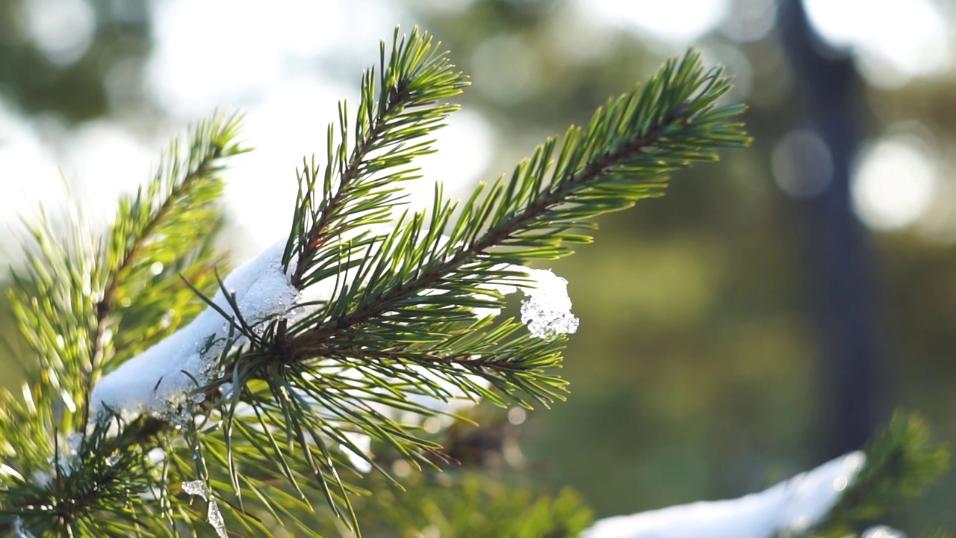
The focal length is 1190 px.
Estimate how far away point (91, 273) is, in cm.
48.5
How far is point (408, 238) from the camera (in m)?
0.37
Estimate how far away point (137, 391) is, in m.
0.39
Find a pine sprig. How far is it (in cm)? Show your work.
Location: (440, 274)
Opposite edges: (229, 446), (696, 55)
Span in pixels = sqrt((696 - 229)^2 + (446 - 55)^2) = 609 px
True span ≈ 19.0 cm
Distance from the camera = focal length * true span / span in pixels = 1190 * 19.0 / 609 = 37.1 cm
